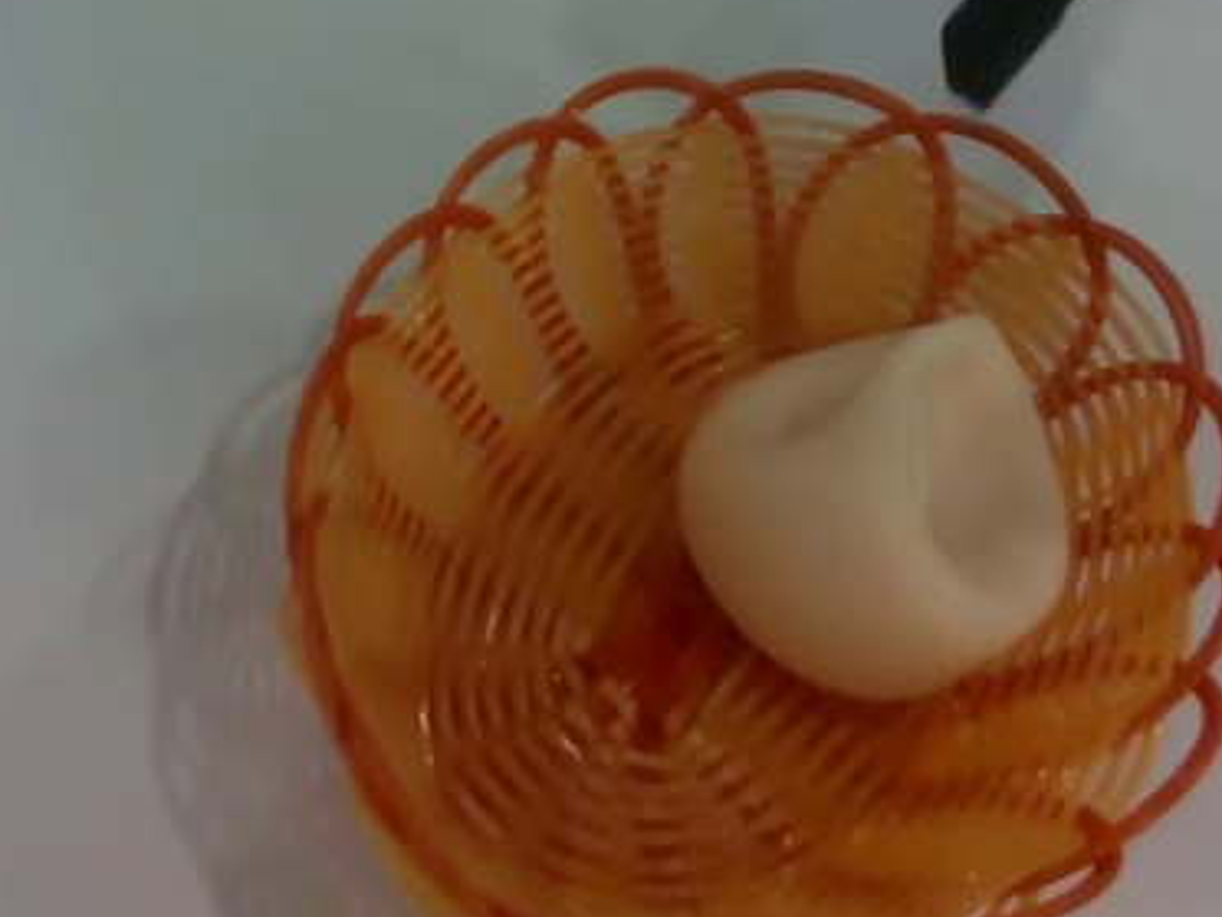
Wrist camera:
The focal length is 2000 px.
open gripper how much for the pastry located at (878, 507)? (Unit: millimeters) Approx. 63 mm.
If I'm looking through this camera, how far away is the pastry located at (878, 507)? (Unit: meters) Approx. 0.31 m.
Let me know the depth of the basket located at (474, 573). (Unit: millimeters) Approx. 321 mm.
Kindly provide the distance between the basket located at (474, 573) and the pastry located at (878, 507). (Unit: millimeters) Approx. 64 mm.
